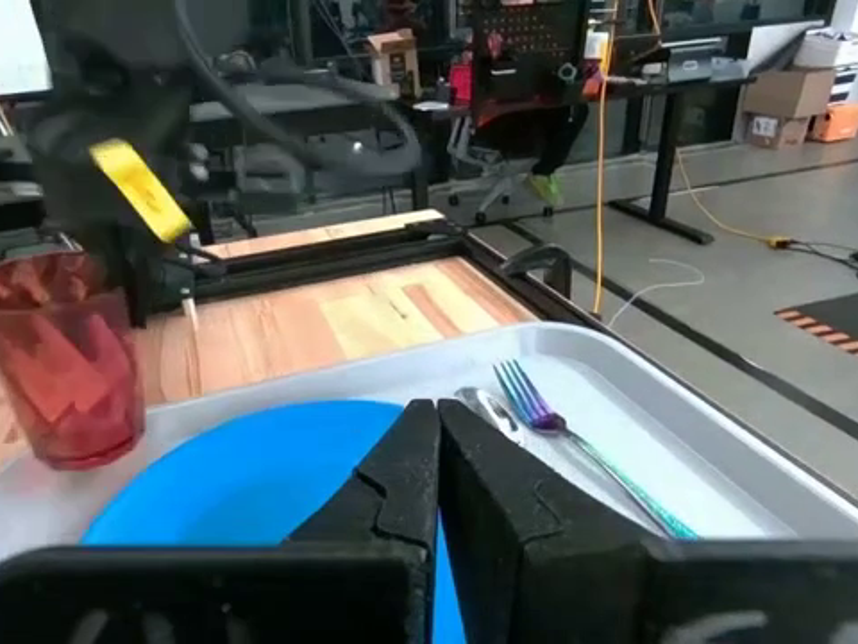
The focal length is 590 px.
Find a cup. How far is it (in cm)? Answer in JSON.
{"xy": [47, 313], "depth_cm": 30.4}
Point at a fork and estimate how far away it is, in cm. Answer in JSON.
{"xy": [537, 414], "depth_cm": 39.6}
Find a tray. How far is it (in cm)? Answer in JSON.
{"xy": [719, 476], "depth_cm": 34.4}
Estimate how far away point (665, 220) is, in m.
3.008
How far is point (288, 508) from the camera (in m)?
0.338
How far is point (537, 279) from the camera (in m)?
0.570
